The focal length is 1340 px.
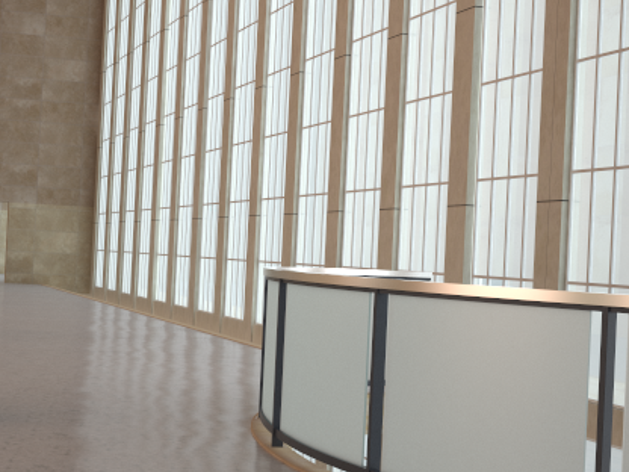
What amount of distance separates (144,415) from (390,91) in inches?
530

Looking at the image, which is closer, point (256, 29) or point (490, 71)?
point (490, 71)

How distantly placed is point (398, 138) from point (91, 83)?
37.4m

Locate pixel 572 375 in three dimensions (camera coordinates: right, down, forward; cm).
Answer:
(175, 95, 923)

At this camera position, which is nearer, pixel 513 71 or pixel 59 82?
pixel 513 71

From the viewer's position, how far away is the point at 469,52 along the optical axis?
23860mm

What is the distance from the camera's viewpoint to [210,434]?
14.0 metres

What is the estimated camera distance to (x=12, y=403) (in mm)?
15770

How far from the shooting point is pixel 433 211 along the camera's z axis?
25.4 m

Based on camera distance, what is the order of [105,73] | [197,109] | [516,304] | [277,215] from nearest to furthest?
[516,304], [277,215], [197,109], [105,73]

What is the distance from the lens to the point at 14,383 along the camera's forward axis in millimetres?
17966

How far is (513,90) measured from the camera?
22.5m

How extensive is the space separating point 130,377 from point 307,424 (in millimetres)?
7960

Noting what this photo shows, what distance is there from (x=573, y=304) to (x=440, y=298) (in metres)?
1.29

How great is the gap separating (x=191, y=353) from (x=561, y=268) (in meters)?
7.66

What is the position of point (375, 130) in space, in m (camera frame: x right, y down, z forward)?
(1.28, -2.22, 28.42)

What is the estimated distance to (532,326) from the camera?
9.50 metres

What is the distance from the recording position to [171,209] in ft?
151

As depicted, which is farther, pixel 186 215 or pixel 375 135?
pixel 186 215

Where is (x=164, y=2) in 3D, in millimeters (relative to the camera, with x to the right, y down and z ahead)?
(-5551, -8611, 49035)

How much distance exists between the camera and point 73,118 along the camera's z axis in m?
61.6

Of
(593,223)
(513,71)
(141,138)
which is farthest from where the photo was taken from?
(141,138)

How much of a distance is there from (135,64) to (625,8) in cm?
3736
